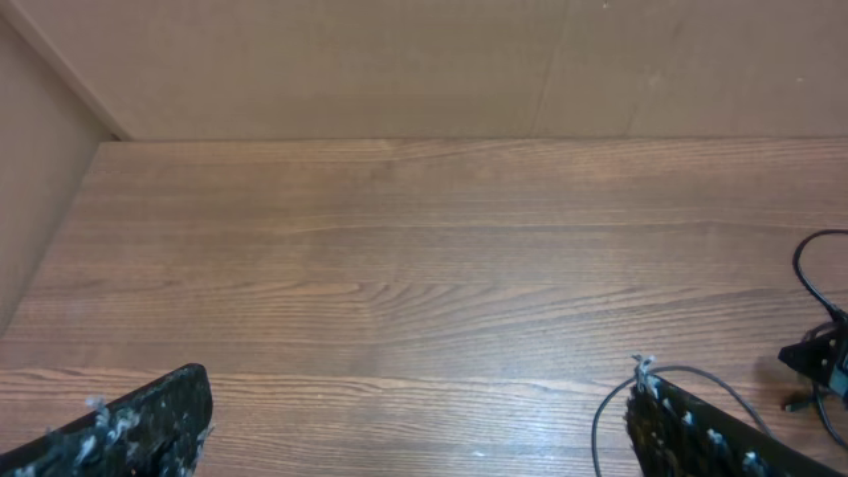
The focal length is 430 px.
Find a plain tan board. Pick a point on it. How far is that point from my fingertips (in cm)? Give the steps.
Where the fingertips would meet: at (422, 391), depth ~ 9.5 cm
Plain tan board: at (221, 68), depth ~ 59.7 cm
Ahead = object depth - fingertip depth = 59.7 - 9.5 = 50.2 cm
Right of the fingertips ~ -28.5 cm
Down from the fingertips ~ -27.3 cm
Straight-line distance = sqrt(ahead**2 + right**2 + down**2) = sqrt(50.2**2 + (-28.5)**2 + (-27.3)**2) = 63.9 cm
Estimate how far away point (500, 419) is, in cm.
49.4
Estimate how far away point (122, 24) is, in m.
0.544
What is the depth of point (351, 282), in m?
0.583
